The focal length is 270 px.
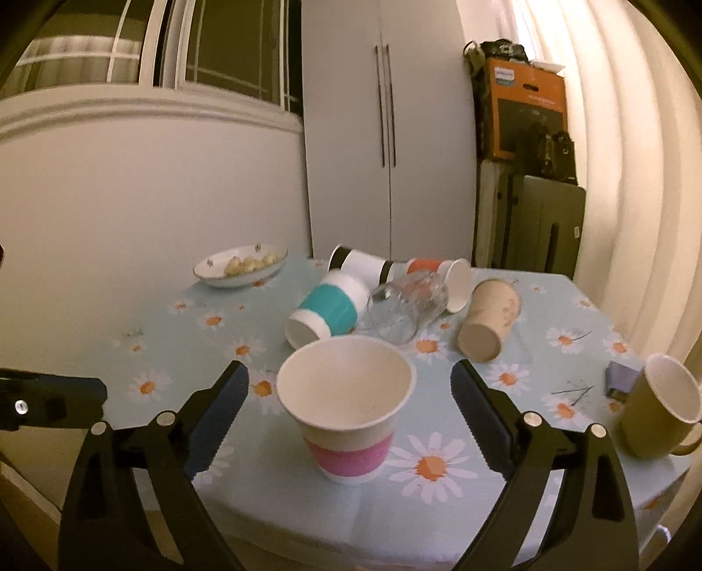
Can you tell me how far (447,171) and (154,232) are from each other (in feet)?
4.65

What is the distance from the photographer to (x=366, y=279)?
0.40 m

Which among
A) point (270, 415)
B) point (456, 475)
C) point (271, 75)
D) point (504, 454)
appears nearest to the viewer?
point (504, 454)

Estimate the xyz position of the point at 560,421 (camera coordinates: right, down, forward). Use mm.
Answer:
(199, 121, 171)

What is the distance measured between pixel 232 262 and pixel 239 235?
0.62m

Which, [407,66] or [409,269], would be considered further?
[407,66]

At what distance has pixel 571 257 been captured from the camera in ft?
2.85

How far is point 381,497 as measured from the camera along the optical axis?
0.15 meters

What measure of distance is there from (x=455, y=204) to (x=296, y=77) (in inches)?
49.53

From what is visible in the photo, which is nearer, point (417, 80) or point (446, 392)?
point (446, 392)

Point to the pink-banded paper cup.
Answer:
(347, 406)

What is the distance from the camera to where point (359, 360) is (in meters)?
0.16

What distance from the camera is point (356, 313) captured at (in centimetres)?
30.9

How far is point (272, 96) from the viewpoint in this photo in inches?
44.86

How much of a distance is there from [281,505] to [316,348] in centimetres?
11.9

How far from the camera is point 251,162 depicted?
1.04 metres

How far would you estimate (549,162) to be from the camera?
750 mm

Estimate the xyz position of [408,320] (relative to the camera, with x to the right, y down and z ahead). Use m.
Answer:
(0.078, 0.037, 0.341)
